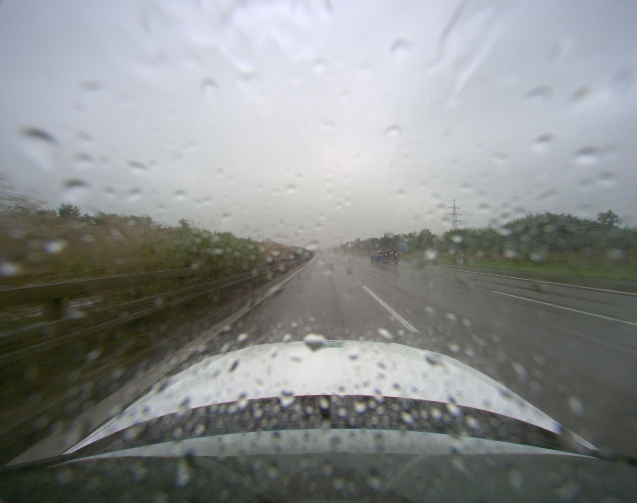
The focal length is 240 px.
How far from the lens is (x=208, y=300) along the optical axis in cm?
659

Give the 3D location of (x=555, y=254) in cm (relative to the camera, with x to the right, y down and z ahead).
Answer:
(1797, 36, 1844)

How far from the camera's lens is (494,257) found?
24338 millimetres

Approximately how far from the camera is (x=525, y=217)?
22689 millimetres

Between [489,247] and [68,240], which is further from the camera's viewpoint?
[489,247]

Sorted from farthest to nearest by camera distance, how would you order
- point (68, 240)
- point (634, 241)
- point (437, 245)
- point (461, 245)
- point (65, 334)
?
point (437, 245) → point (461, 245) → point (634, 241) → point (68, 240) → point (65, 334)

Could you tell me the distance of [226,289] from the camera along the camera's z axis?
7.01 m

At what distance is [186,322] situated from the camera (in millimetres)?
4917

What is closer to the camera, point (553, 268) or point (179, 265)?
point (179, 265)

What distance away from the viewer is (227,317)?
18.9ft

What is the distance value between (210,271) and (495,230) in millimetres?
32269

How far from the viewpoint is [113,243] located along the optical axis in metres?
4.25

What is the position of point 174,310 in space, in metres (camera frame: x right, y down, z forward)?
(-3.36, 1.36, 5.41)

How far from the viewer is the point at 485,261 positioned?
24.4 meters

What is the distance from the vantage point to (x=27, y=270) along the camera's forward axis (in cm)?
328

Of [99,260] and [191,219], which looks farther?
[191,219]

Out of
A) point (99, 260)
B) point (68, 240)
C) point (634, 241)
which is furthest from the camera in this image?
point (634, 241)

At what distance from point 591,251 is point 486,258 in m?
9.07

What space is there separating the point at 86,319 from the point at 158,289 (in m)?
2.34

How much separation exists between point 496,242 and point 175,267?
3128 cm

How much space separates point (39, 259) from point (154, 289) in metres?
2.19

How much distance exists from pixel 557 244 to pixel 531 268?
4565 mm

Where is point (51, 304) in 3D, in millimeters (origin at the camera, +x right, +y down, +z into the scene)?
(-3983, 794, 3501)
